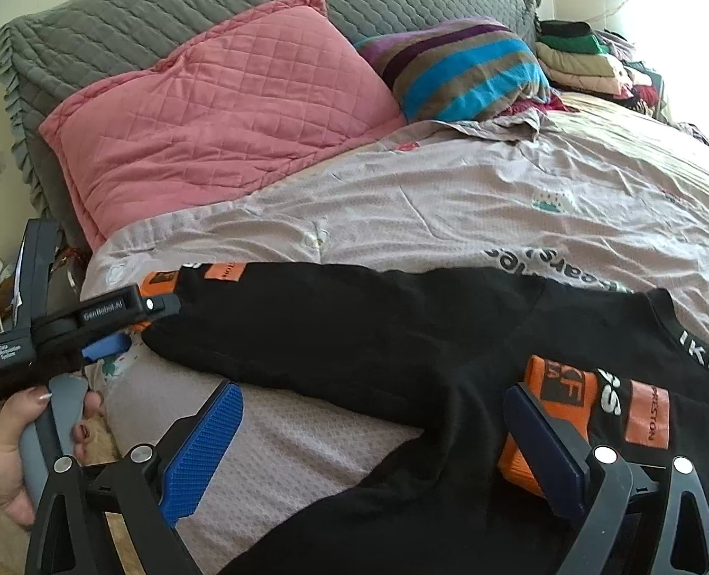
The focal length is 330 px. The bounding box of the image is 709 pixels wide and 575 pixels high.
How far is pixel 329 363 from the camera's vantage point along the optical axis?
0.207 m

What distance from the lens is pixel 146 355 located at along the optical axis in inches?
10.03

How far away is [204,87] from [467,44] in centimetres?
60.6

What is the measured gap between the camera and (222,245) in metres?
0.368

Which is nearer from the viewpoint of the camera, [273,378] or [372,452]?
[372,452]

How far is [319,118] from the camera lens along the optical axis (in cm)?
55.0

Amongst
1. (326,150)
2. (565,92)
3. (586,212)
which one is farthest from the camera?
(565,92)

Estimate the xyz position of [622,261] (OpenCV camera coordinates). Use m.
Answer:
(0.278, -0.030, 0.252)

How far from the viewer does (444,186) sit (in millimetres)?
404

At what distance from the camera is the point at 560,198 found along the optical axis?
0.351m

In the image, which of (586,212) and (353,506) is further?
(586,212)

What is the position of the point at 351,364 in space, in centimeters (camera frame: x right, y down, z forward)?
(-0.2, 4.9, 20.2)

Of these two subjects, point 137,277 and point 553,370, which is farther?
point 137,277

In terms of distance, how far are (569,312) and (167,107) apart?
2.076 feet

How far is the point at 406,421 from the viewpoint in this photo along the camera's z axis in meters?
0.177

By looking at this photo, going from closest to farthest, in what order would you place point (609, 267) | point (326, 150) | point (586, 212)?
point (609, 267)
point (586, 212)
point (326, 150)

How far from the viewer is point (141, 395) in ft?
0.717

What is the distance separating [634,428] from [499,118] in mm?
628

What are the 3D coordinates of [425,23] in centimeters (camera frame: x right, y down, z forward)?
(21.3, -85.8, 77.1)

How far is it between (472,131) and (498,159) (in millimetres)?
127

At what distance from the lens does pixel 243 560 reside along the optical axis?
11.1 centimetres

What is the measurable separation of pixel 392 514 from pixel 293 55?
708 mm

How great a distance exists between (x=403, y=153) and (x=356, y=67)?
265 mm
